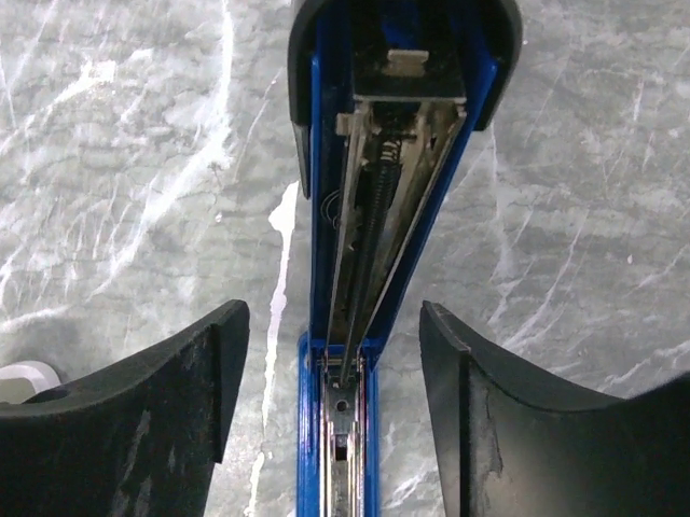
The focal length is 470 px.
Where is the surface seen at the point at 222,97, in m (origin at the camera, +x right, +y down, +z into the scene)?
(-0.049, -0.064, 0.187)

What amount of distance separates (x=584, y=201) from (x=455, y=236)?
58 millimetres

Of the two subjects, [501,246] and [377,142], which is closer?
[377,142]

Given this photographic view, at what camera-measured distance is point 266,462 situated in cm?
19.5

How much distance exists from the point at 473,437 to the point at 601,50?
0.181 meters

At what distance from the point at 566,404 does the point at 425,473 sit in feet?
0.502

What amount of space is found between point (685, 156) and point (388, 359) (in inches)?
6.15

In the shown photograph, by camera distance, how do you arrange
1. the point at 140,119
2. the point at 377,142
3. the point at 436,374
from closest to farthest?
the point at 377,142, the point at 436,374, the point at 140,119

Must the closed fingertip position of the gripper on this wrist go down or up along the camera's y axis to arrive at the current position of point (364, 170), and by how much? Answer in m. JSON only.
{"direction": "up", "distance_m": 0.034}

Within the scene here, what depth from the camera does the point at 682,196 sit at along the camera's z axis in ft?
0.657

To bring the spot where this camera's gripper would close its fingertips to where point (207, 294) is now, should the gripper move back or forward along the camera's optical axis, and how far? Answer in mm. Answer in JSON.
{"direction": "forward", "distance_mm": 41}

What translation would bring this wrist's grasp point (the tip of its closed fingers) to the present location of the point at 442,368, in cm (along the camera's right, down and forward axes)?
(2.9, 1.1, -2.9)

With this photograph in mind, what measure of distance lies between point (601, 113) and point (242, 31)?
153 millimetres

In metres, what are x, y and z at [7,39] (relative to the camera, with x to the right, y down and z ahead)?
(-0.131, -0.085, 0.181)

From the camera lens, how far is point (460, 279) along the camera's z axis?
0.196 m

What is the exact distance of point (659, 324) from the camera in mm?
203

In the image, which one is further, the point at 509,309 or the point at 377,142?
the point at 509,309

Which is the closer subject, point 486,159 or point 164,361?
point 164,361

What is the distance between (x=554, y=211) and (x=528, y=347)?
59 mm

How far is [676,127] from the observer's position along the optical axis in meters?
0.199

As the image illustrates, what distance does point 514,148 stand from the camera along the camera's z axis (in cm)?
19.5

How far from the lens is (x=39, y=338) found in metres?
0.187

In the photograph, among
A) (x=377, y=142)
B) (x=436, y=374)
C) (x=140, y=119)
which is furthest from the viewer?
(x=140, y=119)

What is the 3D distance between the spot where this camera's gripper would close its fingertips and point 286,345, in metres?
0.052

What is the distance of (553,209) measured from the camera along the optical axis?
197 mm

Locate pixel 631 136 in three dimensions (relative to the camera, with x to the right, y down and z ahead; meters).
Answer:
(0.123, -0.053, 0.198)

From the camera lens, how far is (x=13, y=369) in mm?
174
